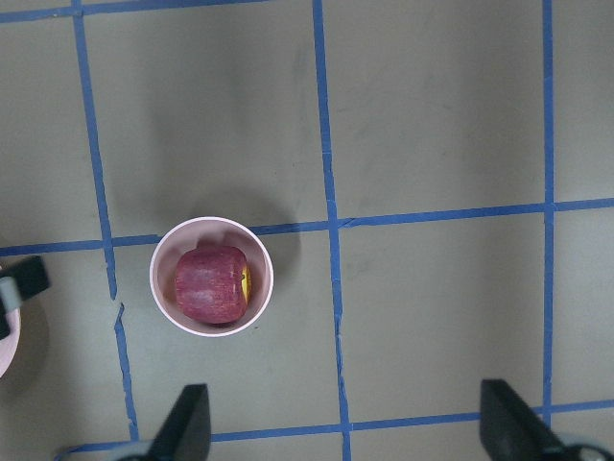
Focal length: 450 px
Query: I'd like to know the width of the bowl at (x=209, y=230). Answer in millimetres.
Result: 119 mm.
